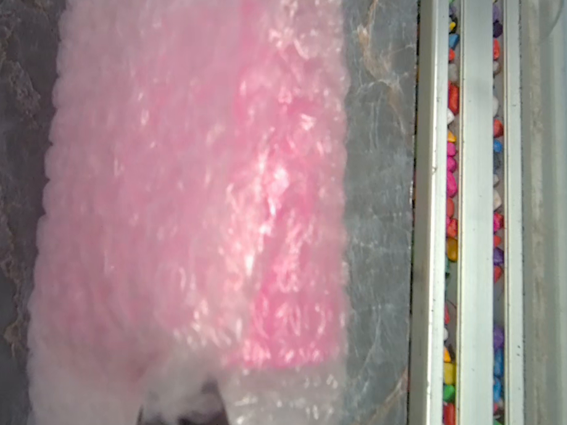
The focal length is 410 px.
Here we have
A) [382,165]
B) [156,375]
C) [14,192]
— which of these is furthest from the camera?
[382,165]

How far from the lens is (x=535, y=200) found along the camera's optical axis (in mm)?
264

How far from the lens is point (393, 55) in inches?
8.71

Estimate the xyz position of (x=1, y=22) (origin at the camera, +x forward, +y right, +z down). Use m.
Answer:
(0.134, -0.108, -0.069)

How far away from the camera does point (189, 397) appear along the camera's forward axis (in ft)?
0.286

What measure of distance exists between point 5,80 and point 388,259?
0.600 ft

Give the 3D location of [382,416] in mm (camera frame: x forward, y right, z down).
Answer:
(213, 39, 82)

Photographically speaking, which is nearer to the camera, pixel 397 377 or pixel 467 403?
pixel 397 377

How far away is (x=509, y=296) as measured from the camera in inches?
10.09

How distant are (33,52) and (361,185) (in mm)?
156

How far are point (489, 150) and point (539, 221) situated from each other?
0.044m

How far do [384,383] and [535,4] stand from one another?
21.4 centimetres

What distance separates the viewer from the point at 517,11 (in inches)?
10.56

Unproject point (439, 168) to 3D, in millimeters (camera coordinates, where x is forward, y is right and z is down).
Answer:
(237, 75, -23)

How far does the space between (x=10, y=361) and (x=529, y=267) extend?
0.252 meters

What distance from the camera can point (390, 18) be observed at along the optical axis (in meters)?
0.221

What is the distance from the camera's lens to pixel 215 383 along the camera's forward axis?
0.088m

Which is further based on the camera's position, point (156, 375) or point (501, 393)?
point (501, 393)

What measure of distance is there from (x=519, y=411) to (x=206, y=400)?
0.717 feet

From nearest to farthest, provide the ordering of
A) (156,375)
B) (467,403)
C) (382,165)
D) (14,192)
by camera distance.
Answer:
(156,375) < (14,192) < (382,165) < (467,403)

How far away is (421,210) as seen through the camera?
0.764ft

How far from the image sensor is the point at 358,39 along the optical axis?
212 millimetres
